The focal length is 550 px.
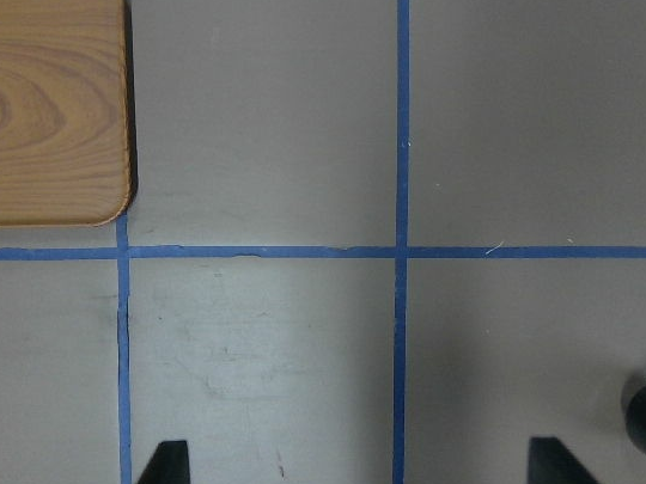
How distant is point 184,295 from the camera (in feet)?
1.57

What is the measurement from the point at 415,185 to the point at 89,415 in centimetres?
35.0

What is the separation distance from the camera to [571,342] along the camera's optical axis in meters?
0.48

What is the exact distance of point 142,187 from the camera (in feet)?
1.56

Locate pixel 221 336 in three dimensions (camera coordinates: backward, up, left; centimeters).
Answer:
(-48.1, -8.3, 8.8)

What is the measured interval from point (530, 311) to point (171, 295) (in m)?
0.31

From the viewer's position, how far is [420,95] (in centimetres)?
47.4

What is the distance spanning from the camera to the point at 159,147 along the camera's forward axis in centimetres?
47.5

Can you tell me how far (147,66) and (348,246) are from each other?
0.758 ft

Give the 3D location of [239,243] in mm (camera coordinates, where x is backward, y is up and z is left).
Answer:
(-478, -1, 72)

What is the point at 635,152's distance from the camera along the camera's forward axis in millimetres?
477

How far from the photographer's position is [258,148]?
475mm

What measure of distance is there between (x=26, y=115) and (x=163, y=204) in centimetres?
13.8

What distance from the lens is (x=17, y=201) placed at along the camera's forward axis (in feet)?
1.55

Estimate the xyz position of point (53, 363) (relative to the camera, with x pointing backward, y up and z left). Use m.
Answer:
(-0.481, -0.107, 0.237)

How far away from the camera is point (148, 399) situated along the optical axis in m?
0.48

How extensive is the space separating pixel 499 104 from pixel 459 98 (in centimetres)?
3.4

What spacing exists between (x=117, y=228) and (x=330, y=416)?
0.812ft
